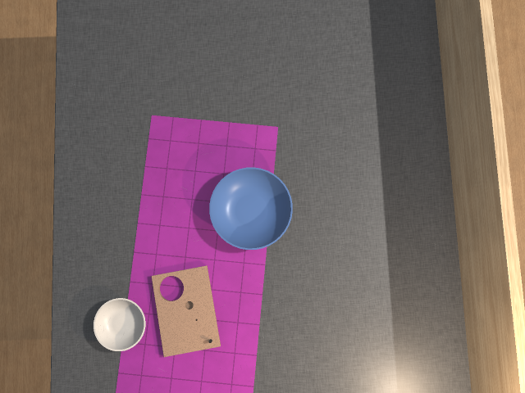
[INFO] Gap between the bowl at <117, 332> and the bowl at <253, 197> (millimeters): 204
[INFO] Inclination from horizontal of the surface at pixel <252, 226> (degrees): 2
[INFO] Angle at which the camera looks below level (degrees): 82
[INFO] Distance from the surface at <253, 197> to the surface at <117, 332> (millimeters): 375
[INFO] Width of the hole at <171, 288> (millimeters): 49
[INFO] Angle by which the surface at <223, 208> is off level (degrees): 37
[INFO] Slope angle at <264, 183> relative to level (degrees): 40
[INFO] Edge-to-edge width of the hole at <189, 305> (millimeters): 16
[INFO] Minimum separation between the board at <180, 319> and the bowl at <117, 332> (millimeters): 26
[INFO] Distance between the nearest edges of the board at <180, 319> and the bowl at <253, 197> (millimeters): 67
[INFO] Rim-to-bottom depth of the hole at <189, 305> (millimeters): 10
